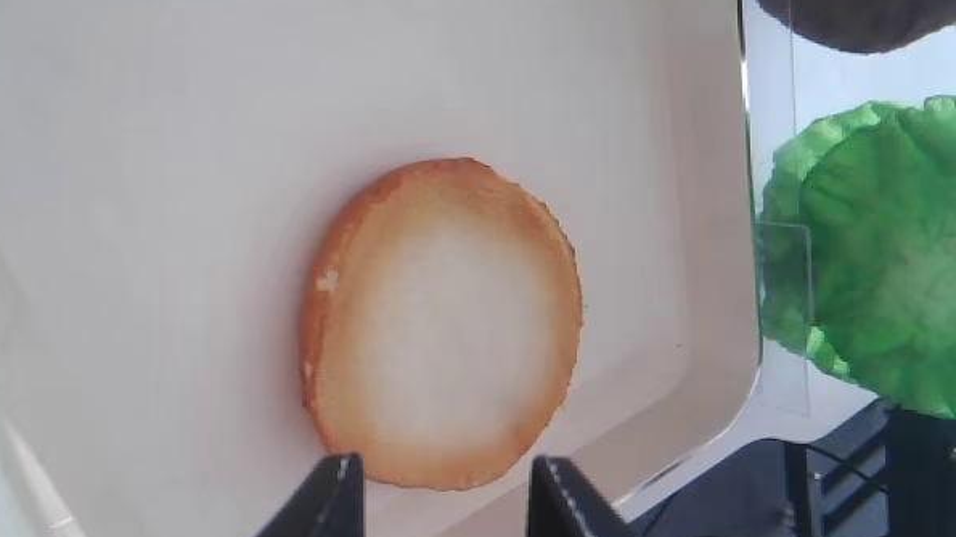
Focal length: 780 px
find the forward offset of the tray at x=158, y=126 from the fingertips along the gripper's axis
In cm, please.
8.6

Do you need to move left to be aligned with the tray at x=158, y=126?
Yes

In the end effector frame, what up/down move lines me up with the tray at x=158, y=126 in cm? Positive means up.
4.2

